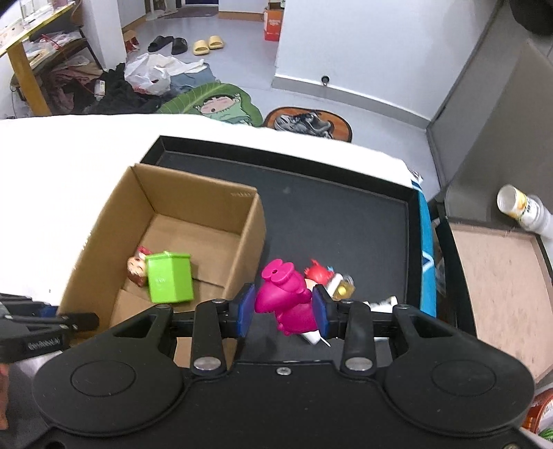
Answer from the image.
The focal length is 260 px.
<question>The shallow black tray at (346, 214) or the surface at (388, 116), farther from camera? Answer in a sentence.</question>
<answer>Of the shallow black tray at (346, 214) and the surface at (388, 116), the camera is farther from the surface at (388, 116).</answer>
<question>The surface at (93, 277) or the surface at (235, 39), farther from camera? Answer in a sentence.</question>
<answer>Of the surface at (93, 277) and the surface at (235, 39), the camera is farther from the surface at (235, 39).</answer>
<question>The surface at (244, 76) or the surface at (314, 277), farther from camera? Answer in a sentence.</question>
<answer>Of the surface at (244, 76) and the surface at (314, 277), the camera is farther from the surface at (244, 76).</answer>
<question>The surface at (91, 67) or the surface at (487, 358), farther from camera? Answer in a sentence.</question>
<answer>Of the surface at (91, 67) and the surface at (487, 358), the camera is farther from the surface at (91, 67).</answer>
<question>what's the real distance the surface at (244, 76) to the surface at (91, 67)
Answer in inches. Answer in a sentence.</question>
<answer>The Euclidean distance from the surface at (244, 76) to the surface at (91, 67) measures 40.1 inches.</answer>
